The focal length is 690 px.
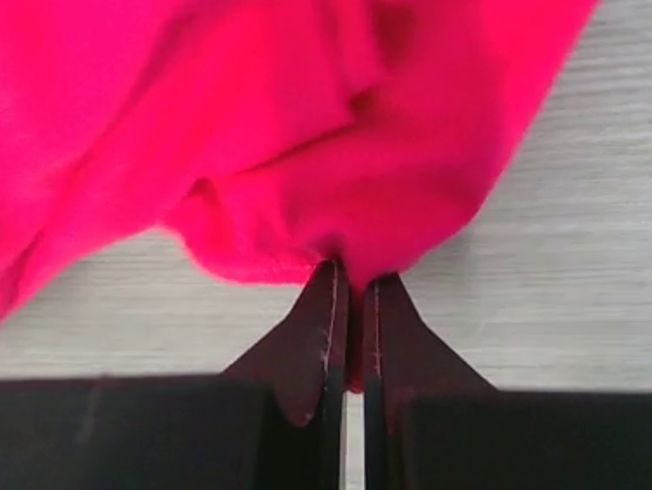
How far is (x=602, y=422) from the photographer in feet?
0.110

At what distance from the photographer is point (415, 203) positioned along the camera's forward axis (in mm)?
134

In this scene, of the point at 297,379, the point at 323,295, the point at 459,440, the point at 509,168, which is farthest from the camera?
the point at 509,168

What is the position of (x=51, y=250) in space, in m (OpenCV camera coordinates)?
(-0.063, 0.001, 0.161)

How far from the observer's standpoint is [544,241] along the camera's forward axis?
0.508 feet

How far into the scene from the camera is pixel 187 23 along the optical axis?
4.93 inches

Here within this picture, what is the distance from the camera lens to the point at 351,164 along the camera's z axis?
0.439 ft

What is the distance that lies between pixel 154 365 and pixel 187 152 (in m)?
0.081

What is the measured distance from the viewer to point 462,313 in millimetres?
168

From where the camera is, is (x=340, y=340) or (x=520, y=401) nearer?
(x=520, y=401)

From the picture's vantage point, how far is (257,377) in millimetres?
85

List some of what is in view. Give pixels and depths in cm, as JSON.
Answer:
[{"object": "crimson t-shirt", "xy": [163, 7], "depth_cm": 12.1}]

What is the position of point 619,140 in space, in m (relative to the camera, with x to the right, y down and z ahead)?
(0.063, -0.022, 0.141)

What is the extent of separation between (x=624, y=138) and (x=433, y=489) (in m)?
0.128

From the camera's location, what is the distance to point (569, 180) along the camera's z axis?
5.81 inches

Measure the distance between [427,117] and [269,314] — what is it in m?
0.076

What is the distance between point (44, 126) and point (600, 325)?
130 millimetres

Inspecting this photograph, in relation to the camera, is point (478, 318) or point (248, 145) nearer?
point (248, 145)
